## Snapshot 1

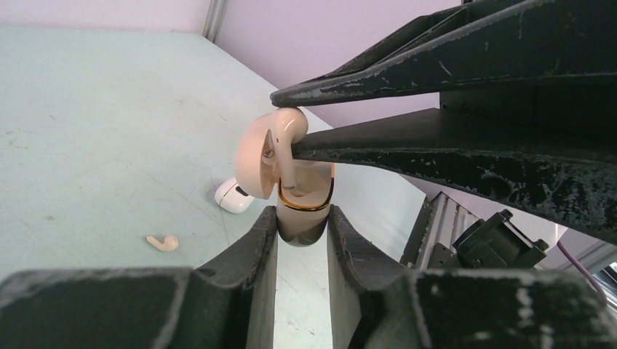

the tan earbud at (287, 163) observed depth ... 120 millimetres.
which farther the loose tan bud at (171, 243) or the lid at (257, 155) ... The loose tan bud.
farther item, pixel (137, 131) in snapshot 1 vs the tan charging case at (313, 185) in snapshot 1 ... Pixel (137, 131) in snapshot 1.
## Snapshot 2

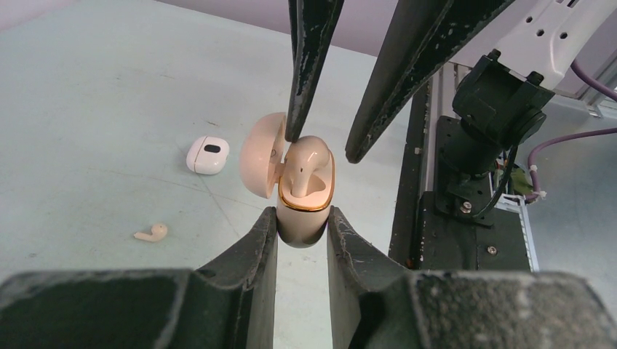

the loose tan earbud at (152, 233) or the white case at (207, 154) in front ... The loose tan earbud.
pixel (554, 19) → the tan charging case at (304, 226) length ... 320 millimetres.
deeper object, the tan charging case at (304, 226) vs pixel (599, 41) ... Pixel (599, 41).
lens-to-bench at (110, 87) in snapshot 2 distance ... 464 millimetres.
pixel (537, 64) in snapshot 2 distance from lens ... 294 millimetres.
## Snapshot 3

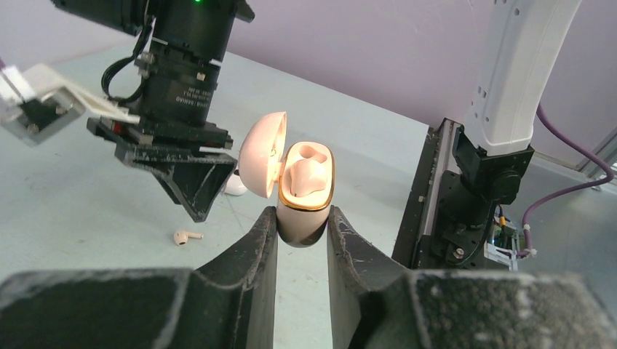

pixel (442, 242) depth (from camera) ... 421 millimetres.
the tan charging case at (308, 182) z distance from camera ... 122 millimetres.
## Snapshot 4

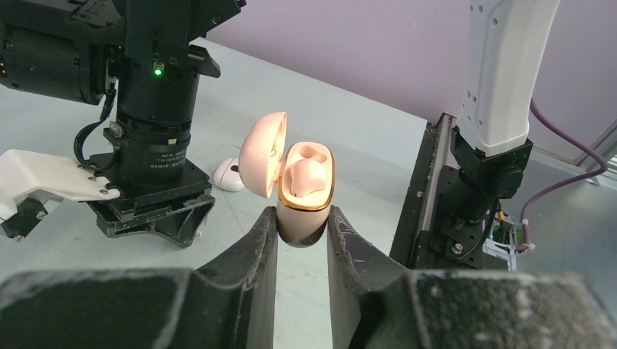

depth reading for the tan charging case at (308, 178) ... 122 millimetres.
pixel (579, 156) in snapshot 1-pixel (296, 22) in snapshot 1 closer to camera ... Pixel (579, 156) in snapshot 1.
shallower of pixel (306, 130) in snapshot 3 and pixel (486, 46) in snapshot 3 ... Pixel (486, 46) in snapshot 3.
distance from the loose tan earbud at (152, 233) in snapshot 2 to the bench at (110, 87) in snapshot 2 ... 284 millimetres.
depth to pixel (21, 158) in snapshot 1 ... 328 millimetres.
